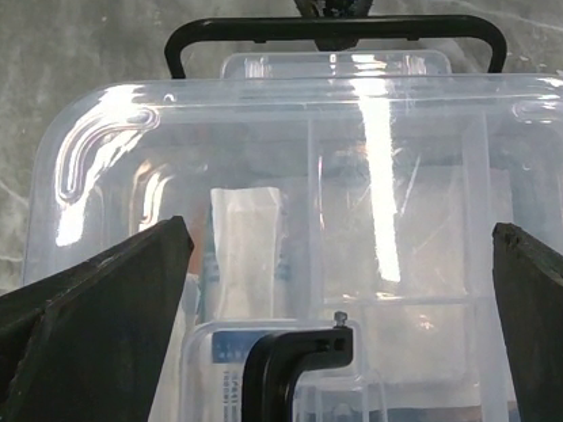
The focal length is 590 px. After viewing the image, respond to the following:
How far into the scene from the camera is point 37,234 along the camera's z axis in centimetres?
16.7

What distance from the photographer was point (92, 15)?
318mm

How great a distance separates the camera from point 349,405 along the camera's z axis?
15.2 centimetres

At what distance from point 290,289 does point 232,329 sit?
0.76 inches

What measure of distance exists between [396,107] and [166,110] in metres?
0.066

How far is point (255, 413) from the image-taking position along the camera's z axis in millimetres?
126

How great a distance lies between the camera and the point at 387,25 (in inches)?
7.14

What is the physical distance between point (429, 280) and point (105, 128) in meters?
0.099

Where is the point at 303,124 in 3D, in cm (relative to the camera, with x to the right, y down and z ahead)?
(0.6, -2.5, 16.8)

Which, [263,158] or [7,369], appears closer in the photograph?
[7,369]

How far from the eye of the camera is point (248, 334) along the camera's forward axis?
0.551ft

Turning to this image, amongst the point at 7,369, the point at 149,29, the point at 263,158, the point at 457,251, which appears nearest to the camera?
the point at 7,369

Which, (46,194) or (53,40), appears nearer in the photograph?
(46,194)

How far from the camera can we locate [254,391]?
127 millimetres

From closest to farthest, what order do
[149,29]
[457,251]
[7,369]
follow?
1. [7,369]
2. [457,251]
3. [149,29]

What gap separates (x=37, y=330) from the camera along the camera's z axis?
9.0 cm

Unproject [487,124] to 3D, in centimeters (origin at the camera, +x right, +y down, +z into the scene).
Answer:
(5.8, -2.4, 15.8)

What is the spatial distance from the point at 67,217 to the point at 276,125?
0.062m

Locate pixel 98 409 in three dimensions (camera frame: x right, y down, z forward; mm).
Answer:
(-31, 34, 110)

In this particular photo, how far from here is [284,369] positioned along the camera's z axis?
0.425ft

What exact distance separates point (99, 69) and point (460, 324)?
0.778ft

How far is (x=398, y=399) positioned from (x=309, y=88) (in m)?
0.087
